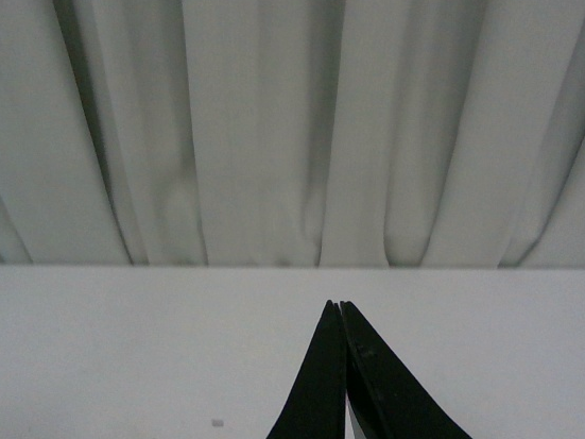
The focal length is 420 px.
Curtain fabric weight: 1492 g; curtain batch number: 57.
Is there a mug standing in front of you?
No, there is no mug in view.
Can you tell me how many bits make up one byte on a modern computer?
One byte is made up of eight bits.
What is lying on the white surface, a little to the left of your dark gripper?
A small greyish scrap is lying on the white surface to the left of the gripper.
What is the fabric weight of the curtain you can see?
The curtain's fabric weight is given as 1492 g.
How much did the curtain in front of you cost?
I can't tell what the curtain cost from the photo.
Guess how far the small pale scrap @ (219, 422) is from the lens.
14.3 in
